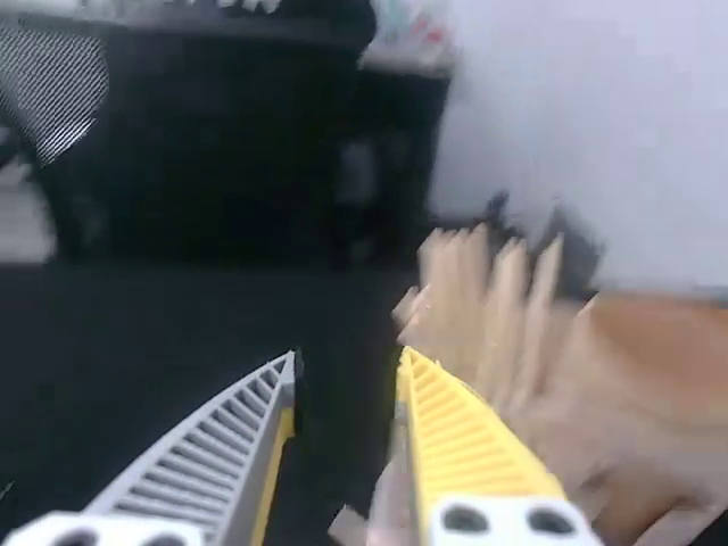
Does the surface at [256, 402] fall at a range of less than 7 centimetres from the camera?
nope
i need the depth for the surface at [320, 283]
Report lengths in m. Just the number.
0.527
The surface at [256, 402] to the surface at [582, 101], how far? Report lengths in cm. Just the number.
95.2
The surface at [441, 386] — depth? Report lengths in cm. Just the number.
11.0
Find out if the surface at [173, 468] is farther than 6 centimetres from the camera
yep
